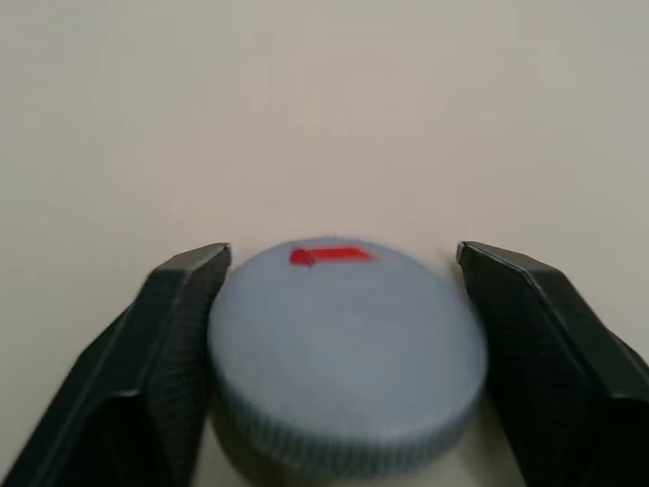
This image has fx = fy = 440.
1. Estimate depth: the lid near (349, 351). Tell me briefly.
2.7 inches or so.
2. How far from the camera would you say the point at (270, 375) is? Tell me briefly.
About 2.6 inches from the camera.
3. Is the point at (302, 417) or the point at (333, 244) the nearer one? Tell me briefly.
Going with the point at (302, 417).
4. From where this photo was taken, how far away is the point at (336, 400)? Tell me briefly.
I'd say 2.5 inches.
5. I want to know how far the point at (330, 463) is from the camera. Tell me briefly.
2.4 inches, roughly.
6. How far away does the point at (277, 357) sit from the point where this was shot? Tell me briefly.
Somewhere near 2.7 inches.
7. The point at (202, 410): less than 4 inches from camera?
yes
